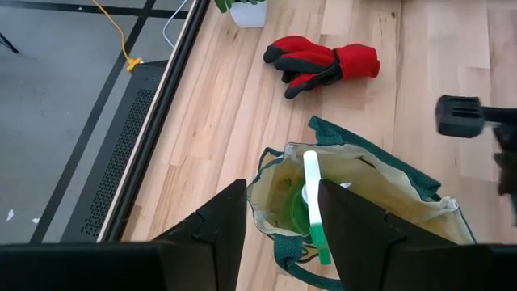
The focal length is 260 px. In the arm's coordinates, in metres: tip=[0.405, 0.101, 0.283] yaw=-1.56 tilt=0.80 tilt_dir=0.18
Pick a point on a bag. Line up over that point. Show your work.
Bag: pixel (384, 180)
Spot straight below the gripper: (298, 233)
Offset right in the image ≈ 0.083 m
Offset up in the image ≈ 0.047 m
Image right, in the arm's axes = (cos(yaw), sin(yaw)) = (cos(-1.56), sin(-1.56)) = (0.011, -1.000)
Image up, in the arm's axes = (-sin(yaw), cos(yaw)) = (1.000, 0.011)
Move = offset right × image right + offset up × image up = 0.083 × (0.011, -1.000) + 0.047 × (1.000, 0.011) = (0.048, -0.082) m
Goal = tip + move = (0.405, 0.101) + (0.048, -0.082) = (0.453, 0.019) m
Distance to move = √(0.048² + (-0.082)²) = 0.095 m
Lined up to begin with (within 0.02 m)? 0.095 ≥ 0.02, so no
